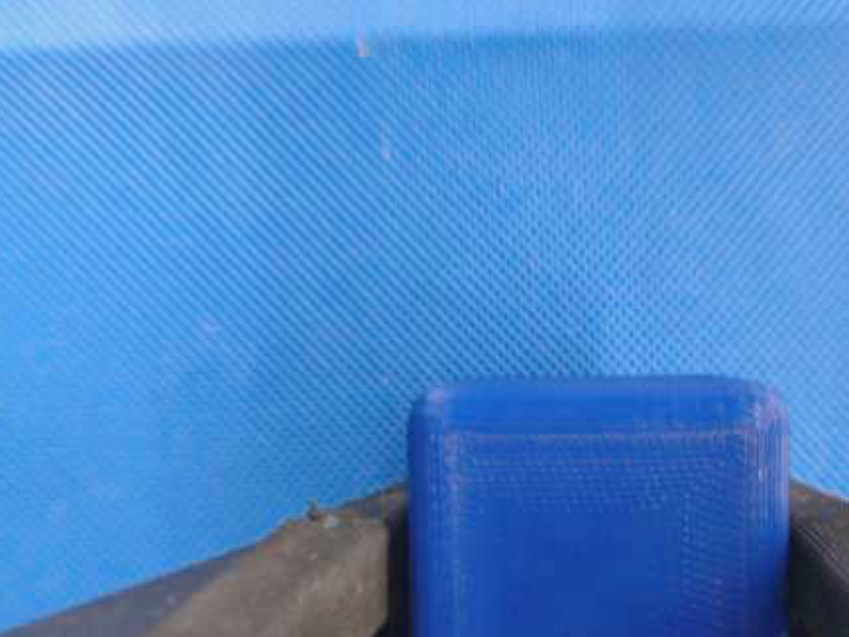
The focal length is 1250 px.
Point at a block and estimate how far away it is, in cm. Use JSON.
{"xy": [596, 559], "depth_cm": 12.8}
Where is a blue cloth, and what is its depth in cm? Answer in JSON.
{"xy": [602, 213], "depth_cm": 17.9}
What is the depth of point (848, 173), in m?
0.180
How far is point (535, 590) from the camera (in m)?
0.128
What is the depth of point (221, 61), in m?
0.174
